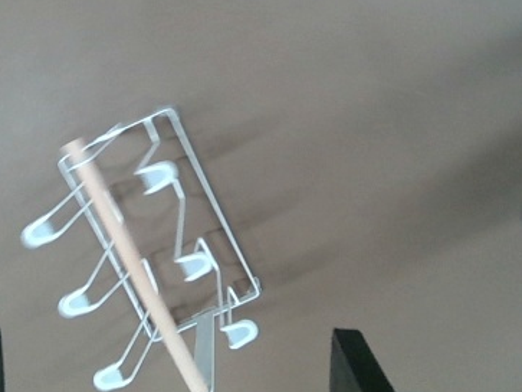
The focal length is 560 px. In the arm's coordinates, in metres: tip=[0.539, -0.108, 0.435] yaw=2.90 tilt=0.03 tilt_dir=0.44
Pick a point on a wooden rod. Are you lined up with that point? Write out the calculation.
Wooden rod: pixel (89, 177)
Going straight down, the gripper lands at: (203, 165)
Gap right in the picture ≈ -0.082 m
Gap up in the picture ≈ 0.015 m (measured parallel to the ground, though from here the point appears below the landing spot)
Picture right, in the arm's axes = (cos(yaw), sin(yaw)) = (cos(2.90), sin(2.90)) = (-0.971, 0.239)
Picture up, in the arm's axes = (-sin(yaw), cos(yaw)) = (-0.239, -0.971)
Move = gap right × picture right + gap up × picture up = -0.082 × (-0.971, 0.239) + 0.015 × (-0.239, -0.971) = (0.076, -0.034) m
Target = tip + move = (0.539, -0.108) + (0.076, -0.034) = (0.615, -0.142) m
Distance to move = √(0.076² + (-0.034)²) = 0.083 m
Lined up (within 0.02 m)? 0.083 ≥ 0.02, so no
